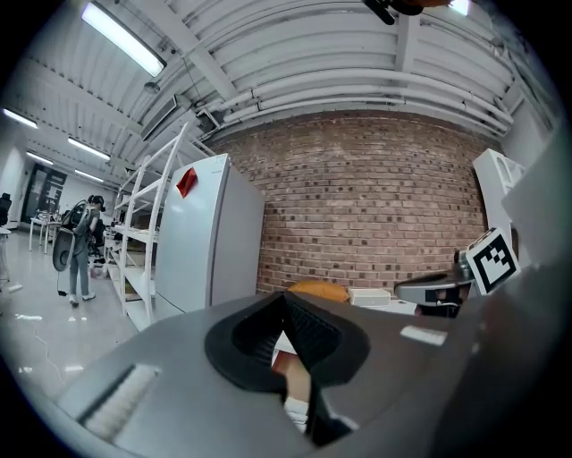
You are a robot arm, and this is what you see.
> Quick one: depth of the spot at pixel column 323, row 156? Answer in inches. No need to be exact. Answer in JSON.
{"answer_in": 43}
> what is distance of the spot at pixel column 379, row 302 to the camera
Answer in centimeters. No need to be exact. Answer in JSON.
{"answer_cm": 64}
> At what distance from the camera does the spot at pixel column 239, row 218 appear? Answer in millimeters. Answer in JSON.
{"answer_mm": 777}
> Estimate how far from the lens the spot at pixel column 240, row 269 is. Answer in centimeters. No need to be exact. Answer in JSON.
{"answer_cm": 80}
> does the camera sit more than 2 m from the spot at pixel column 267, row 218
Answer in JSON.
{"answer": false}
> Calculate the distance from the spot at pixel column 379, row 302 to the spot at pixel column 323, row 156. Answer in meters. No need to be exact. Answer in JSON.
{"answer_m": 1.19}
